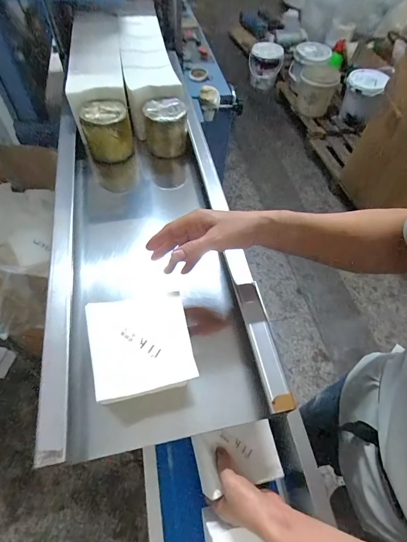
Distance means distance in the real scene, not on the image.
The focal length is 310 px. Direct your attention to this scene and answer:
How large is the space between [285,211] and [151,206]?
48.2 cm

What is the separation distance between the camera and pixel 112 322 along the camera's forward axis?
0.39 m

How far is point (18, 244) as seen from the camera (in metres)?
0.92

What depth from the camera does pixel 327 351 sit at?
1.44 meters

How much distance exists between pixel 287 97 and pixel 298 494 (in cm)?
243.0

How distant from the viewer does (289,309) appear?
5.103 feet

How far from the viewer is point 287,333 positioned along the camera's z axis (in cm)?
147.4

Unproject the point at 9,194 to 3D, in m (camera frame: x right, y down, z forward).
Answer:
(-0.629, -0.248, 1.030)

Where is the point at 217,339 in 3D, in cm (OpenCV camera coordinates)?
(3.0, 14.3, 64.5)

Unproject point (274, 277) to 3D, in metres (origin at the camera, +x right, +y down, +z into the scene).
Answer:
(0.370, 0.033, 1.595)

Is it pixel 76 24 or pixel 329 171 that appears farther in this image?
pixel 329 171

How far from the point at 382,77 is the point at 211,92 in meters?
1.72

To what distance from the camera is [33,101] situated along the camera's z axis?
1025 mm

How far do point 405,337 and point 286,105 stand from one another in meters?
1.78

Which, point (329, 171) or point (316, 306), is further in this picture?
point (329, 171)

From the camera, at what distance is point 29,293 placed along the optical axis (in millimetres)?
749

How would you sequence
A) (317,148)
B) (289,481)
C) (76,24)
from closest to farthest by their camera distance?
1. (289,481)
2. (76,24)
3. (317,148)

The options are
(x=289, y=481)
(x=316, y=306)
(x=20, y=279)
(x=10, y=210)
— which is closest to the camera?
(x=289, y=481)

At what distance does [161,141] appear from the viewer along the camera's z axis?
2.282 feet

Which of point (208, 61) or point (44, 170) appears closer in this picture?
point (44, 170)

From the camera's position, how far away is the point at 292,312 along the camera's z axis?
155.0 cm

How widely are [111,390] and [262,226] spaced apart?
26.7 centimetres

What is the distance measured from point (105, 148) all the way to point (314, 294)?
128.2 centimetres
